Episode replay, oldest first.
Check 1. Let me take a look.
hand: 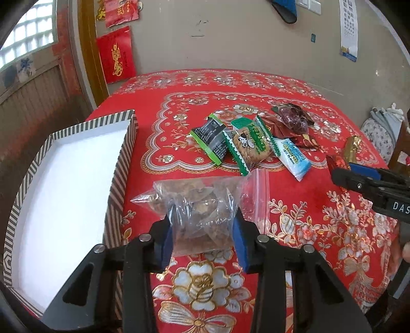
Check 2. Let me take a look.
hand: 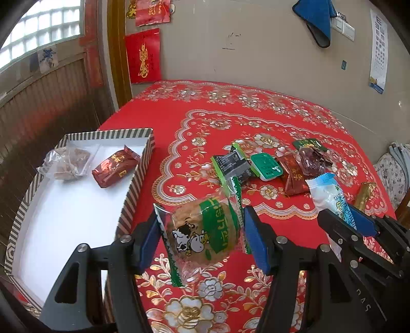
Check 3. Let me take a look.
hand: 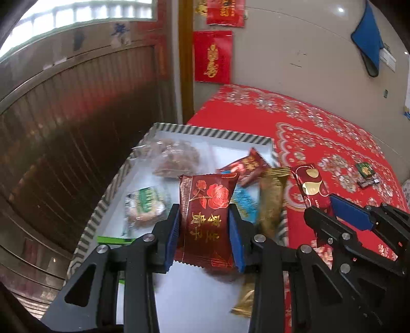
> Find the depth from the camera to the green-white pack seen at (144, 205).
about 0.181 meters
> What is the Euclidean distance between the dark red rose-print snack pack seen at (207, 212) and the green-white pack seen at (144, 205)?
about 0.107 meters
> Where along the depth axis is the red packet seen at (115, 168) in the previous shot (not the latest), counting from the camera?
about 0.204 meters
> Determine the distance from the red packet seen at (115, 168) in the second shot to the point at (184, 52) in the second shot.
about 0.579 meters
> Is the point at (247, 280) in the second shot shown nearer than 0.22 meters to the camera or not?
yes
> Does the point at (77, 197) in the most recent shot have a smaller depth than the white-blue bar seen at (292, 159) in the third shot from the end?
no
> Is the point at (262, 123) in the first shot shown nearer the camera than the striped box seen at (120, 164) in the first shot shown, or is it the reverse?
the striped box seen at (120, 164) in the first shot shown
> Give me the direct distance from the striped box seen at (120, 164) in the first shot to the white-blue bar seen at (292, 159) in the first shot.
about 0.222 meters
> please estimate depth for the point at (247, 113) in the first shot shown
about 0.305 meters
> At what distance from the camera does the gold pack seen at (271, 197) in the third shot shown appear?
about 0.164 meters
